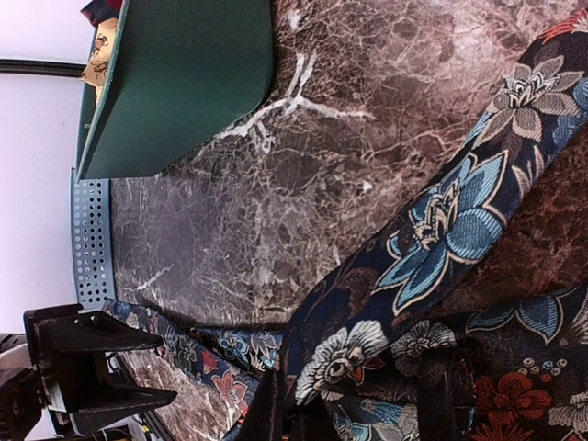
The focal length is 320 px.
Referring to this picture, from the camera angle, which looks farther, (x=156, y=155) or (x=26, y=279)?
(x=26, y=279)

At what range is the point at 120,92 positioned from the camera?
0.110m

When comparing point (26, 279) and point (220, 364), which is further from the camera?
point (26, 279)

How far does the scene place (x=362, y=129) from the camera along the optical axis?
0.115 meters

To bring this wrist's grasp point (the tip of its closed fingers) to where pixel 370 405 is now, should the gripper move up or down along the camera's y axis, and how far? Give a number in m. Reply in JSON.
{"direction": "down", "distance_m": 0.018}

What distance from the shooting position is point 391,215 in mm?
106

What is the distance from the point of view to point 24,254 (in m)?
0.586

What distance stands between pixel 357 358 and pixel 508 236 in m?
0.055

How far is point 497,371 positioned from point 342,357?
0.046 m

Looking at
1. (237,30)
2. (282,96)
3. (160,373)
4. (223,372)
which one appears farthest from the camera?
(160,373)

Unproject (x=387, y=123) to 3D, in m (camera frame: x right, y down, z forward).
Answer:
(0.037, -0.035, 0.106)

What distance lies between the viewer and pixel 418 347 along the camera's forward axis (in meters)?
0.089

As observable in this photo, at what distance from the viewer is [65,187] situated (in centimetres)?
66.2

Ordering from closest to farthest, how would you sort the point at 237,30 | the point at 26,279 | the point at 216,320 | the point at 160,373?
the point at 237,30 → the point at 216,320 → the point at 160,373 → the point at 26,279

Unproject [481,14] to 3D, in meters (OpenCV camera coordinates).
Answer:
(0.064, -0.067, 0.073)

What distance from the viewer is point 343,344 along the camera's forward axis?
7.3 cm

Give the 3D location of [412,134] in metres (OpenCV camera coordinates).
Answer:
(0.043, -0.029, 0.099)

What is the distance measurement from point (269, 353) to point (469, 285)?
10.4cm

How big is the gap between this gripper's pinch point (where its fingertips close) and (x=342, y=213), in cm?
6.7

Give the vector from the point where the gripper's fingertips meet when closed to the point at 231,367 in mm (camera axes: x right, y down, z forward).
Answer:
(-33, 36, 80)

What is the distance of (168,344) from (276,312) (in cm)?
14.7

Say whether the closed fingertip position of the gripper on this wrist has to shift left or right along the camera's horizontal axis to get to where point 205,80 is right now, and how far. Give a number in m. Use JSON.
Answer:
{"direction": "left", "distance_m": 0.036}

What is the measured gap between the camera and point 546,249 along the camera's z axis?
0.066 metres

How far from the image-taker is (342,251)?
0.124 metres

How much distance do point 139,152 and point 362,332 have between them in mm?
193

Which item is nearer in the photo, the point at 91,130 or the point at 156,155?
the point at 91,130

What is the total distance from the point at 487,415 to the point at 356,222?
3.27 inches
